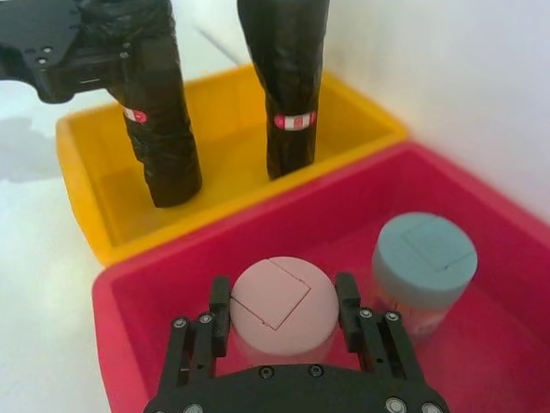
Operator: How far does the surface at x=317, y=316 sit from the surface at x=530, y=240? In cm, please. Number only.
Robot: 14.6
Operator: In the actual world, the surface at x=318, y=56 is how far from the surface at x=502, y=263? In cm, please. Number only.
Robot: 18.0
Operator: Is it the case that the surface at x=317, y=316 lies farther from the camera than the surface at x=502, y=263?
Robot: no
Operator: Estimate how far from the lens the surface at x=376, y=105 is. In cm, please. Number only.
Robot: 31.6
